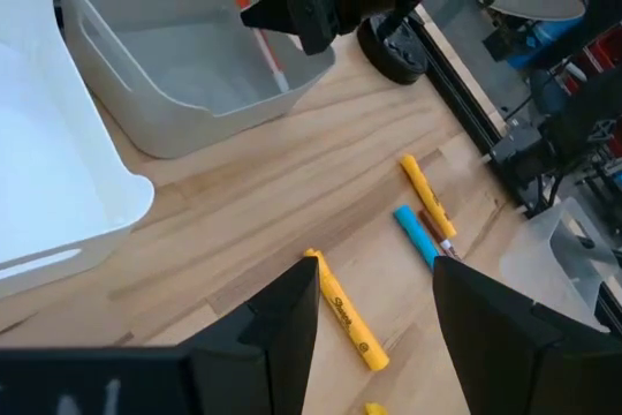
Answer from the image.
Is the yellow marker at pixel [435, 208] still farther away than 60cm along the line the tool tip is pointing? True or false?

False

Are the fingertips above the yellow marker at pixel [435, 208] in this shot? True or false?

False.

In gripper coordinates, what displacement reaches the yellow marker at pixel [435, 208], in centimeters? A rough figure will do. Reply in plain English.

It's 10cm right, 10cm down and 35cm forward.

